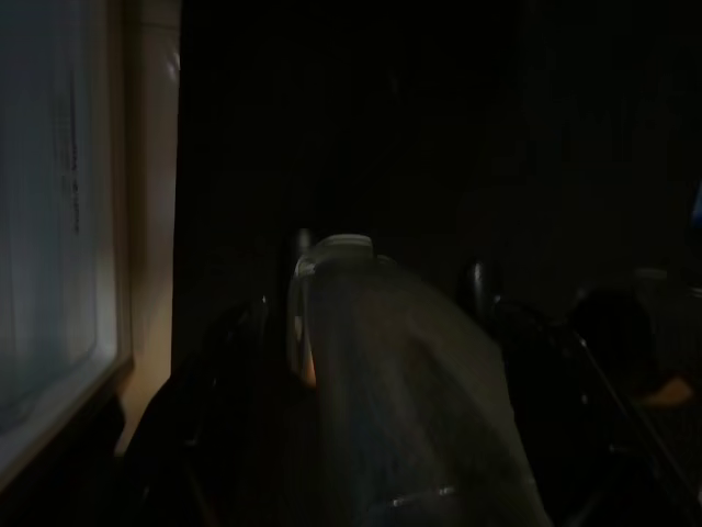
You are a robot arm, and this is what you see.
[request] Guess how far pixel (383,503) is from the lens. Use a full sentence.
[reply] Relative to the camera, pixel (383,503) sits at a depth of 10.2 centimetres.
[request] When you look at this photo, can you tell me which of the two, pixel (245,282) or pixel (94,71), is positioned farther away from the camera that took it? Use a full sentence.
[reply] Given pixel (245,282) and pixel (94,71), the farther one from the lens is pixel (245,282).
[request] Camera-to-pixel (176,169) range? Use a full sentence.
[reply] Pixel (176,169) appears at a camera distance of 59.5 centimetres.
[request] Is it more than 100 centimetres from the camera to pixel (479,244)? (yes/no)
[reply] No.
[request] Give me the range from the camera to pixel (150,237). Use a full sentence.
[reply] Measured from the camera, pixel (150,237) is 56.3 centimetres away.
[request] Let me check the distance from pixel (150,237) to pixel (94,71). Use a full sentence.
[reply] A straight line from pixel (150,237) to pixel (94,71) would be 22.1 centimetres long.
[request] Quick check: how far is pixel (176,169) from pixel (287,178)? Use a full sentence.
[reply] The real-world distance between pixel (176,169) and pixel (287,178) is approximately 14.8 centimetres.
